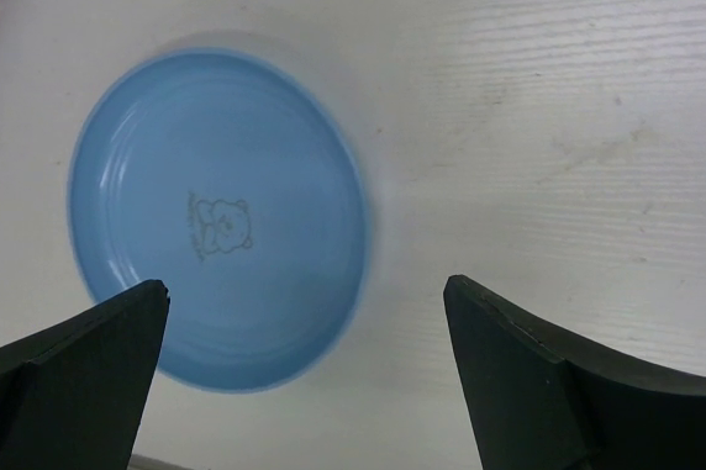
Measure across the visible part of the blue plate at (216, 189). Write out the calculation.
Physical size ≈ 19.4 cm
Edges: (106, 94), (336, 338)
Size in pixels = √((336 − 106)² + (338 − 94)²) = 335 px
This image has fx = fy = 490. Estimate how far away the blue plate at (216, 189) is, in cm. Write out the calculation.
Distance from the camera = focal length × physical size ÷ size in pixels = 490 × 19.4 ÷ 335 = 28.4 cm
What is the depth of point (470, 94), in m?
0.241
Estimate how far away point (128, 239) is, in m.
0.311
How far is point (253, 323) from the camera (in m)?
0.290
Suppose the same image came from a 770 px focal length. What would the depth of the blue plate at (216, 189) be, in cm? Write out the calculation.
Distance from the camera = focal length × physical size ÷ size in pixels = 770 × 19.4 ÷ 335 = 44.6 cm
